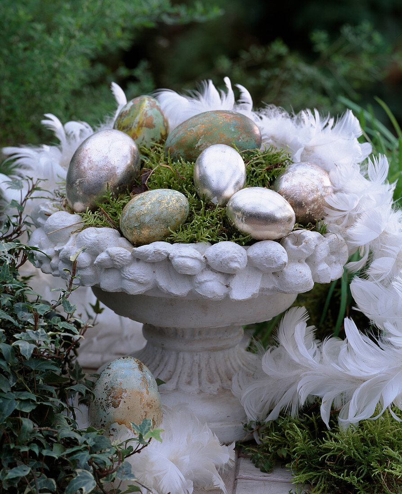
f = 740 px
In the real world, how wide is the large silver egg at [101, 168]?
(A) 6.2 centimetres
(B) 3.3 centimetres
A
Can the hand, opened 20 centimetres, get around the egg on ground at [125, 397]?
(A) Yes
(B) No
A
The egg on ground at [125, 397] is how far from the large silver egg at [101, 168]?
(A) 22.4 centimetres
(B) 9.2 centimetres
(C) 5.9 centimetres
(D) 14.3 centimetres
A
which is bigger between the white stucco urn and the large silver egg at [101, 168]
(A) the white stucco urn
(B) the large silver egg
A
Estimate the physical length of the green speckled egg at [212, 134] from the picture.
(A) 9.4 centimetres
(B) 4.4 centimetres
A
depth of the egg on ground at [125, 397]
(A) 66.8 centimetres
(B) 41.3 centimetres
A
